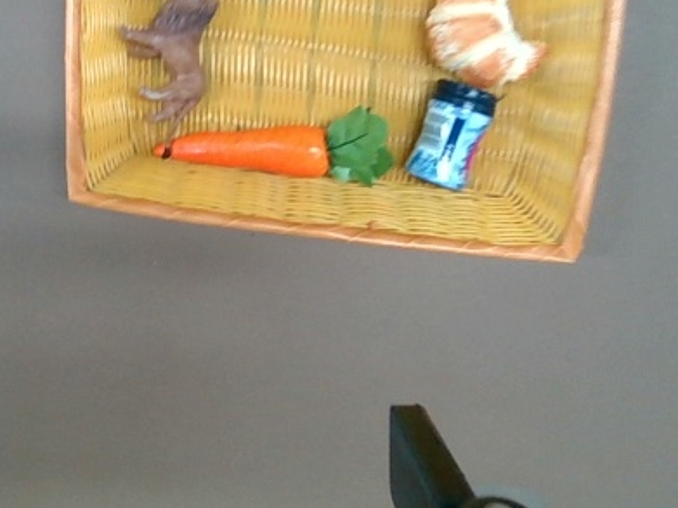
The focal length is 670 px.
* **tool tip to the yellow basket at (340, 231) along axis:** 35 cm
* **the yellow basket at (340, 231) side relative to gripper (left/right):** right
